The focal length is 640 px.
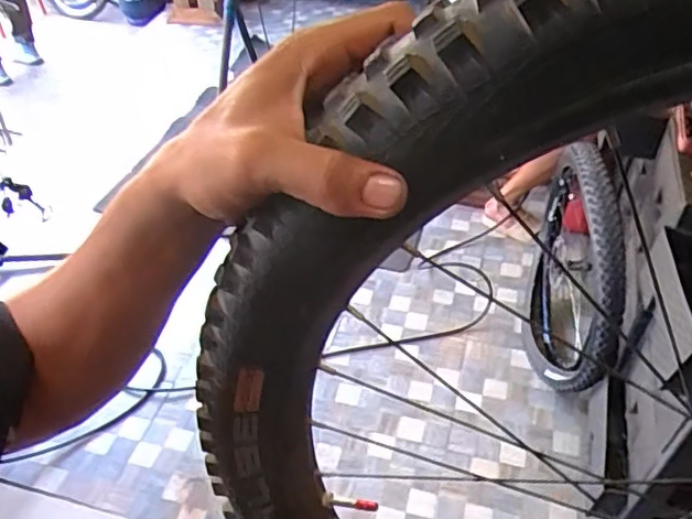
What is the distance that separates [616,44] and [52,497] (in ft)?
5.652

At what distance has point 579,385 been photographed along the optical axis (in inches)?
63.41

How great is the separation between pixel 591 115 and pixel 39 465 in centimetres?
173.9

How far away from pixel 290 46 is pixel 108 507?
155.6cm

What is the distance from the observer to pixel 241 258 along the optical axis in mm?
310

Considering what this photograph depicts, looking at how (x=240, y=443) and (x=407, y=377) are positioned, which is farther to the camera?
(x=407, y=377)

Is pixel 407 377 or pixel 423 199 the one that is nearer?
pixel 423 199

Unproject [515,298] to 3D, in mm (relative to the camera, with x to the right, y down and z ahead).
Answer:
(545, 124, 2087)

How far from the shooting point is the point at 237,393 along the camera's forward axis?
14.60 inches

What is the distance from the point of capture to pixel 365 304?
2047 mm

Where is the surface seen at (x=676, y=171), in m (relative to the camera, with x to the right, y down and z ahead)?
(0.692, -0.185, 1.362)

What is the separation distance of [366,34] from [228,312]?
6.10 inches

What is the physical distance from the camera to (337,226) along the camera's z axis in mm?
286

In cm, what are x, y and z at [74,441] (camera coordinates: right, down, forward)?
(-71.1, 47.5, 167.0)

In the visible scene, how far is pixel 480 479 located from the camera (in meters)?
1.618

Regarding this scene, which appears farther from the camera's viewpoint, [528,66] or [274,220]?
[274,220]

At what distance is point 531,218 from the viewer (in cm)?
219.2

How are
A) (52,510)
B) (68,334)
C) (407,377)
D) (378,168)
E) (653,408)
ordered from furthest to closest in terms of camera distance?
(407,377) > (52,510) > (653,408) > (68,334) > (378,168)

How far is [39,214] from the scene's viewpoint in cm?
213.2

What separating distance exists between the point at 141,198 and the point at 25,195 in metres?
2.006

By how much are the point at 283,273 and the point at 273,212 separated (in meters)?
0.038

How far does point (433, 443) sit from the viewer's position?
1.690 meters

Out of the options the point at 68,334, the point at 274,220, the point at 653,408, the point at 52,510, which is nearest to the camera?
the point at 274,220
